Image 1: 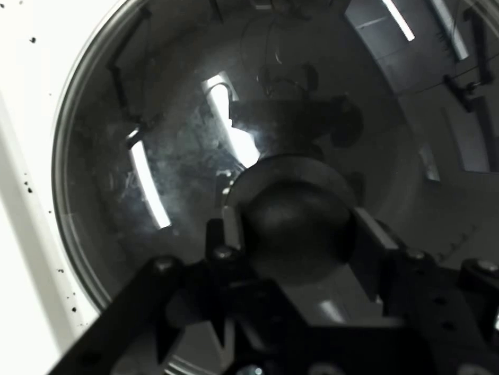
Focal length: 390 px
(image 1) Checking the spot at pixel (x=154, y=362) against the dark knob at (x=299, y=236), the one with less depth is the spot at pixel (x=154, y=362).
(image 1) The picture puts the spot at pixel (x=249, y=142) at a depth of twenty-eight centimetres.
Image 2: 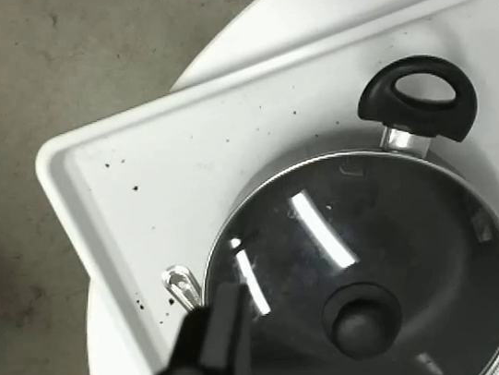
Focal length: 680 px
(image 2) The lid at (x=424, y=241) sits fifty-five centimetres from the camera.
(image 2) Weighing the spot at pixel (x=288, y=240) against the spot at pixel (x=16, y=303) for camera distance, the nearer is the spot at pixel (x=288, y=240).
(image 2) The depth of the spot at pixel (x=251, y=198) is fifty-four centimetres.
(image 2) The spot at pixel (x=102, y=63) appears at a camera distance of one hundred forty-two centimetres.
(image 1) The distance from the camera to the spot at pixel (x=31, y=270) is thirty-five centimetres.
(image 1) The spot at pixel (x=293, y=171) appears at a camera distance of seventeen centimetres.
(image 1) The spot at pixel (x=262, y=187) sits seventeen centimetres from the camera.
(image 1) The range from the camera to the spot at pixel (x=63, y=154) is twenty-one centimetres.
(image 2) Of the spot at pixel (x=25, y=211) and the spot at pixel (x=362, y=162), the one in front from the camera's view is the spot at pixel (x=362, y=162).
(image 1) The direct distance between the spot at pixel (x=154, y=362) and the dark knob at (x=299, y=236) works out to eight centimetres.
